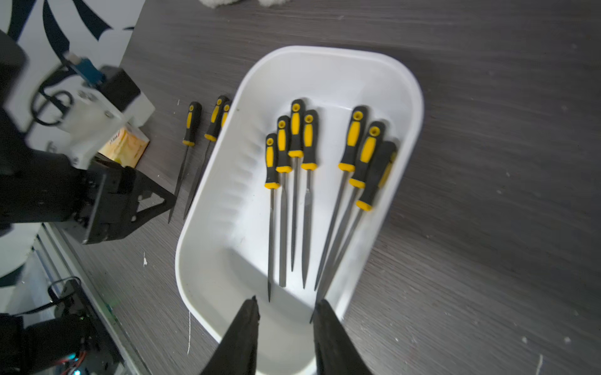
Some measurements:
What move in the plane at right angles to the fingers makes the tool tip face the black-and-yellow-handled steel file at (355, 130) head-on?
Answer:
right by 2.4in, up by 1.8in
Which way to the white storage box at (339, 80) from the tool tip, left or right?
Answer:
right
The white storage box - up or down from the tool axis in the wrist image?
Answer:
up
